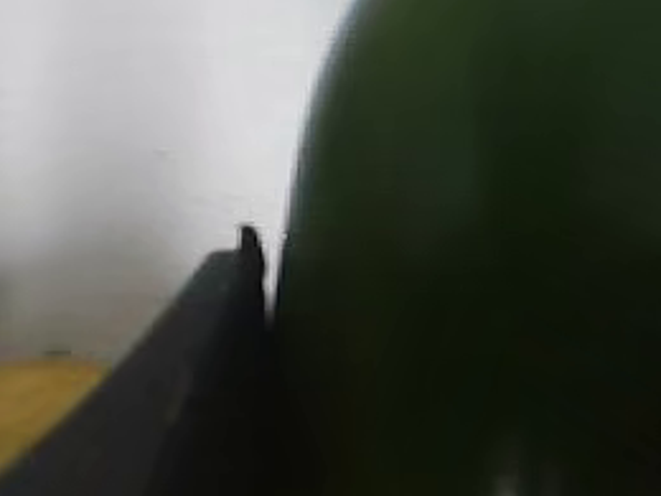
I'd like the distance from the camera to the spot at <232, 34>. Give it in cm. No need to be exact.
23 centimeters
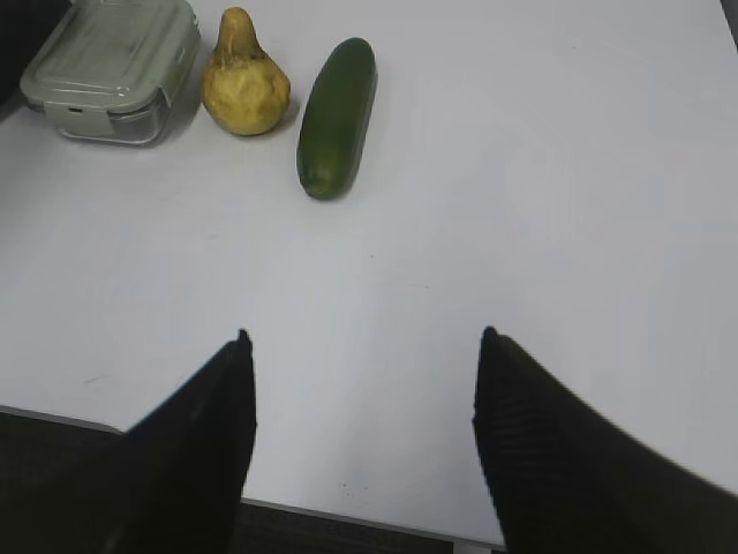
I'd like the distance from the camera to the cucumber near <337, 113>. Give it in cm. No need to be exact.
43 centimeters
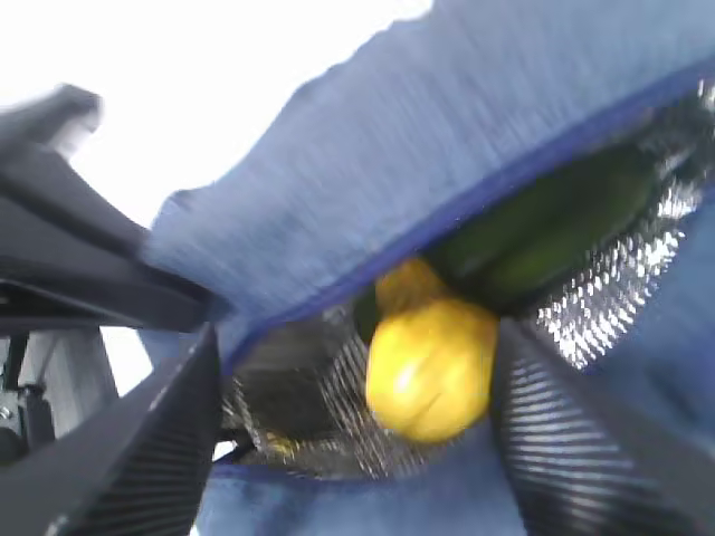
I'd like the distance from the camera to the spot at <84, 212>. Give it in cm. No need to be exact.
17 centimeters
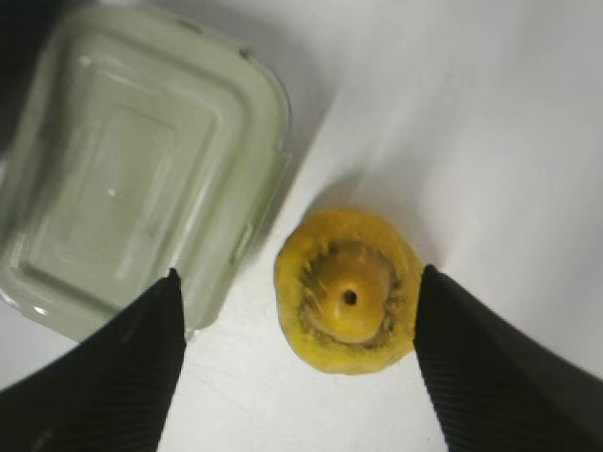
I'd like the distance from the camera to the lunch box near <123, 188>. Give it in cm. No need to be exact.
18 centimeters
